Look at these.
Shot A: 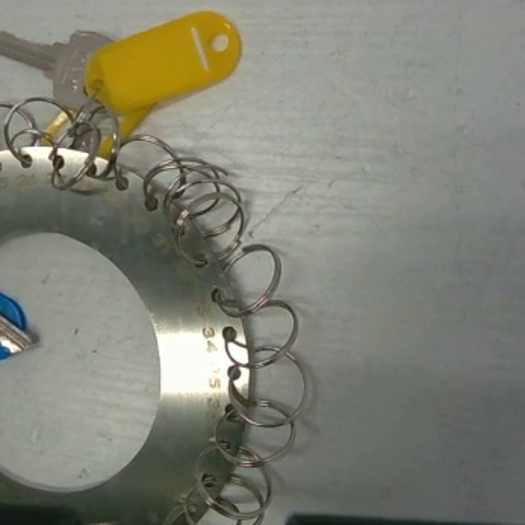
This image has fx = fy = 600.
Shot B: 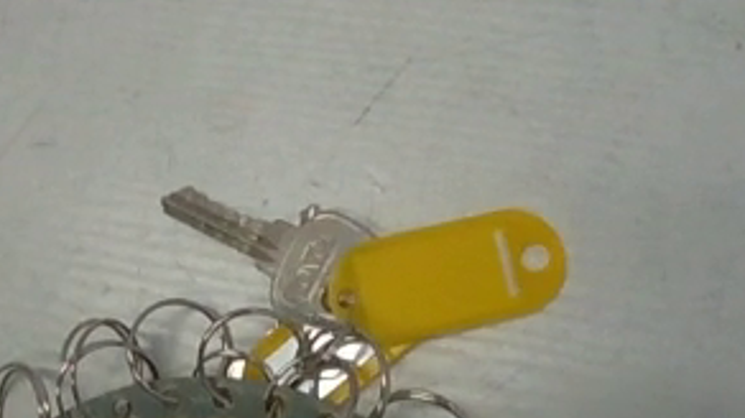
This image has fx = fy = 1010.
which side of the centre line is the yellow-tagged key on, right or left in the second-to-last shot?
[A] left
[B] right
A

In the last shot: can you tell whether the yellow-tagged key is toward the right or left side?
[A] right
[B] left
A

